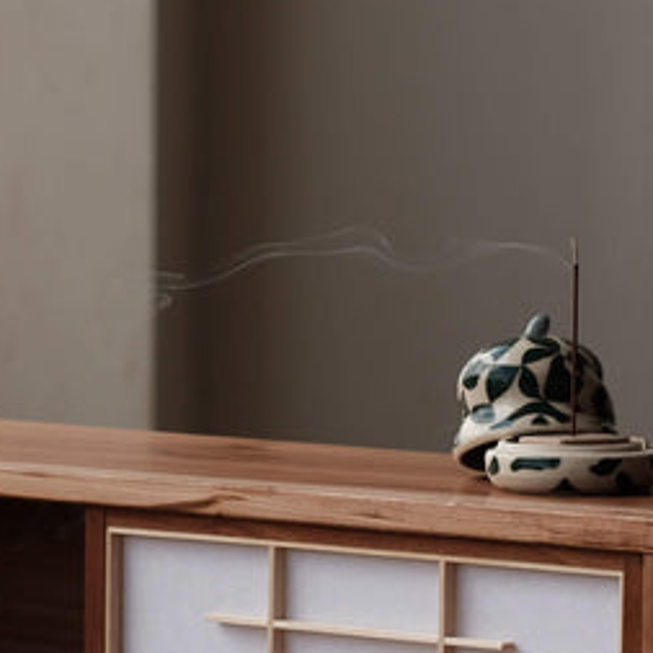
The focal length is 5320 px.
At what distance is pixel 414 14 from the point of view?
173 inches

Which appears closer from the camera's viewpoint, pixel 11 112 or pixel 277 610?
pixel 277 610

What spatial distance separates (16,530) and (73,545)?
0.07 meters

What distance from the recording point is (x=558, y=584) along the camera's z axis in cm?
318

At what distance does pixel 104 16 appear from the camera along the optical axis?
4591mm

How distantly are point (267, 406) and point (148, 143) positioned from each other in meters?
0.25

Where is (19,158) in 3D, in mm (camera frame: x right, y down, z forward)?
(-271, -148, 4692)

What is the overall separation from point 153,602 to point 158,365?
42.8 inches

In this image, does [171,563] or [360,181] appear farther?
[360,181]

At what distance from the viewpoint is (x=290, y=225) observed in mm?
4493

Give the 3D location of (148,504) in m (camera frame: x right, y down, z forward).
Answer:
(-0.12, 0.12, 3.46)

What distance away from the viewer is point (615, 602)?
3144 mm

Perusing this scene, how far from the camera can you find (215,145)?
180 inches

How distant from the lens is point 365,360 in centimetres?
445

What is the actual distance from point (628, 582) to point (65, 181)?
1606 mm

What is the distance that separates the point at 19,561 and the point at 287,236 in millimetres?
427

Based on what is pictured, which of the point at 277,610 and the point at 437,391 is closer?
the point at 277,610

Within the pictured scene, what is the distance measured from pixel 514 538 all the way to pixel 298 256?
1.31m

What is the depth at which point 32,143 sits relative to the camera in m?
4.68

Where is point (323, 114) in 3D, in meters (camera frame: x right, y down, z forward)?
(0.00, -0.18, 4.47)

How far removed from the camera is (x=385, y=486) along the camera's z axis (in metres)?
3.37
